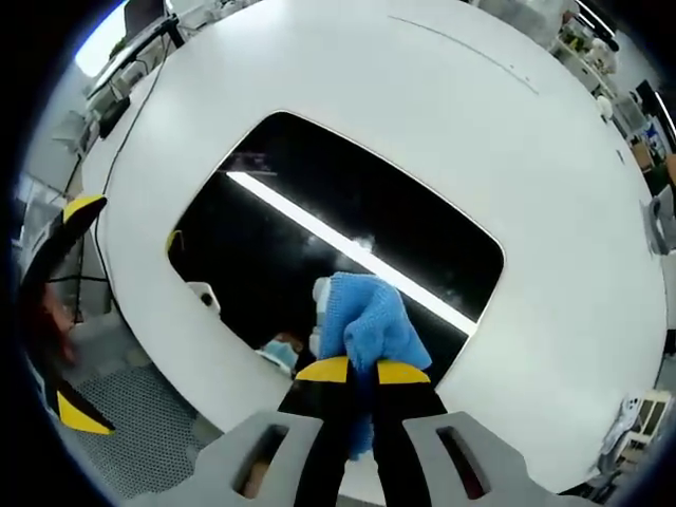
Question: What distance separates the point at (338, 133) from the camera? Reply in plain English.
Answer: From the lens, the point at (338, 133) is about 15.1 centimeters away.

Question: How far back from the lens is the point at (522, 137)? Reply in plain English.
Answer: Relative to the camera, the point at (522, 137) sits at a depth of 16.5 centimeters.

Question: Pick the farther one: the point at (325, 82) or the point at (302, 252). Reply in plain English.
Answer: Of the point at (325, 82) and the point at (302, 252), the one with the larger depth is the point at (325, 82).

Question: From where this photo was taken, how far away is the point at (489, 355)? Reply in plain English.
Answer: The camera is separated from the point at (489, 355) by 13.1 centimeters.

